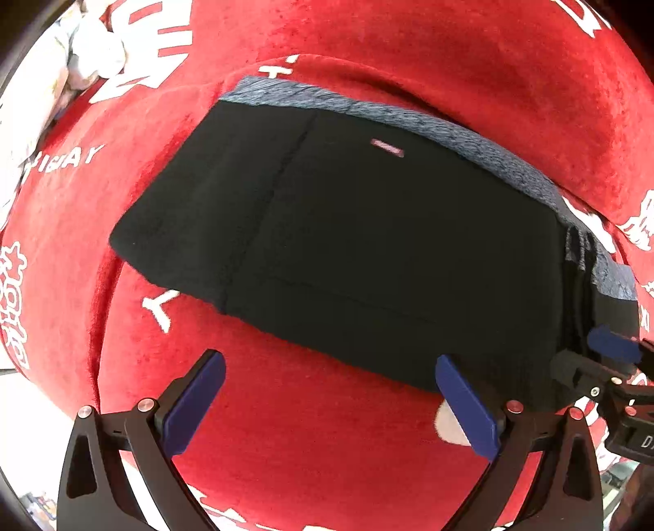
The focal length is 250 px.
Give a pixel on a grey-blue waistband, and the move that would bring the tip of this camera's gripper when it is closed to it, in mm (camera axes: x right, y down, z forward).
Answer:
(449, 126), offset (94, -152, 21)

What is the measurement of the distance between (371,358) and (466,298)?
0.243ft

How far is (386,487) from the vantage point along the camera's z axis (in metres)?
0.122

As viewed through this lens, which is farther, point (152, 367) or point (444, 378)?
point (152, 367)

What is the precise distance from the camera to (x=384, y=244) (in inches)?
5.86

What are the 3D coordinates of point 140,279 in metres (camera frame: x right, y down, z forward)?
(-0.138, 0.000, 0.151)

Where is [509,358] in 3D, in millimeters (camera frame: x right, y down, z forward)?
(130, 56, 141)

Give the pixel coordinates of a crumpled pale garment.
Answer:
[82, 53]

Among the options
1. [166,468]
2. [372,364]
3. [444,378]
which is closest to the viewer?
[166,468]

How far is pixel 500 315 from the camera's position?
0.147 meters

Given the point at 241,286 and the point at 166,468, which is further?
the point at 241,286

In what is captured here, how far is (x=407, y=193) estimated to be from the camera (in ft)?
0.520

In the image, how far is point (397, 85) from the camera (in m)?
0.183

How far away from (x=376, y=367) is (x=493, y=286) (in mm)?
101

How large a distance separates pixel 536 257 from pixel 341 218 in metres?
0.172

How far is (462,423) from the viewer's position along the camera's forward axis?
73 millimetres

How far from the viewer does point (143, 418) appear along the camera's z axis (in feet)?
0.175

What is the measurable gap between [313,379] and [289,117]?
188 mm

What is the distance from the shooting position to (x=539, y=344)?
14.5 cm
